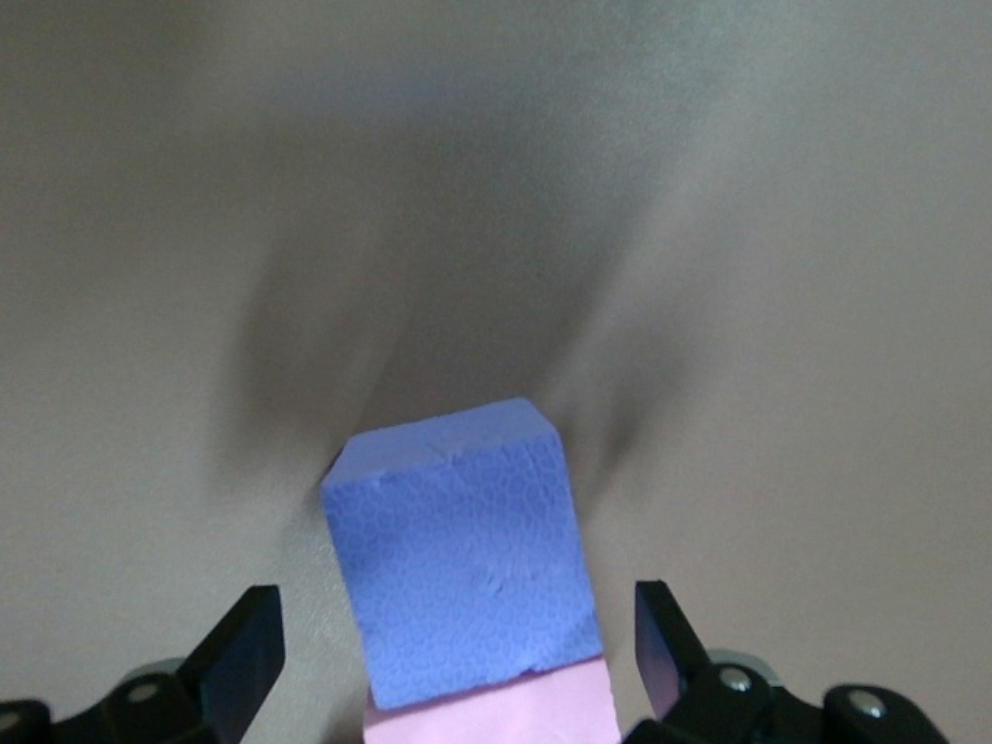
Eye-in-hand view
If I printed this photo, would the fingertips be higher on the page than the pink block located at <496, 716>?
Yes.

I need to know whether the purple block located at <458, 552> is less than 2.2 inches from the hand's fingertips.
yes

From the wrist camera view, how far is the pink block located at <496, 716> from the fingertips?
Roughly 3.2 centimetres.

